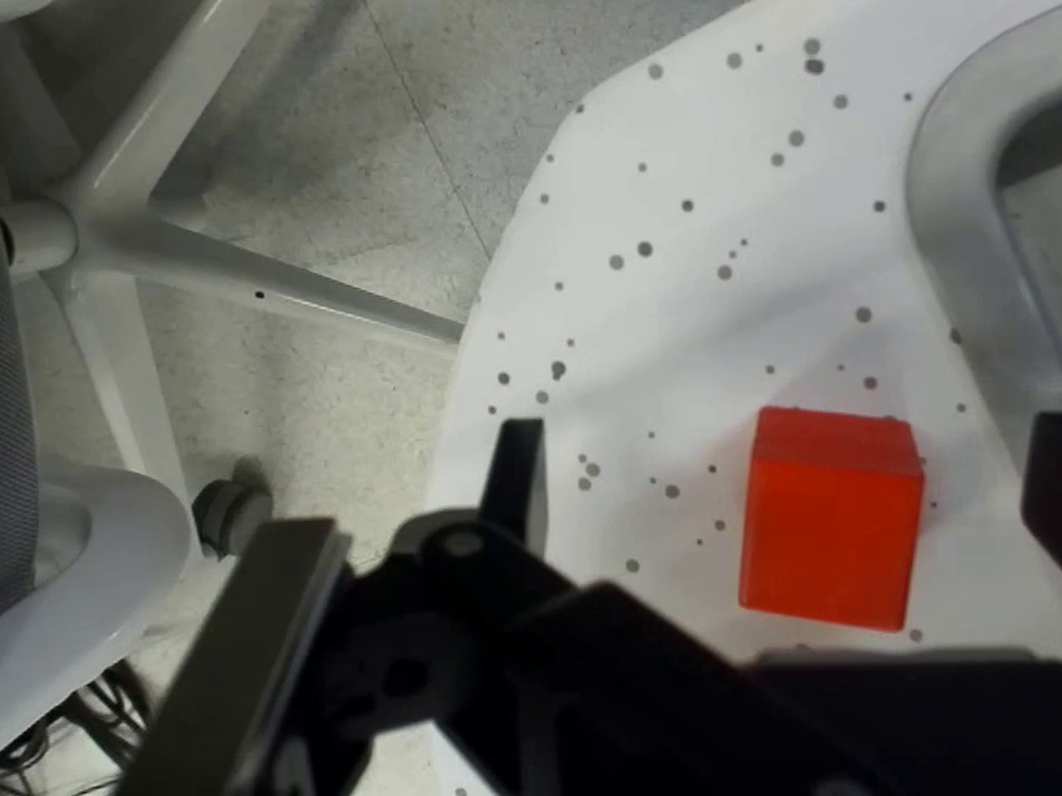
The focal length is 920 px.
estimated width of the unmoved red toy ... 2.8 cm
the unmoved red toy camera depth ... 15.1 cm
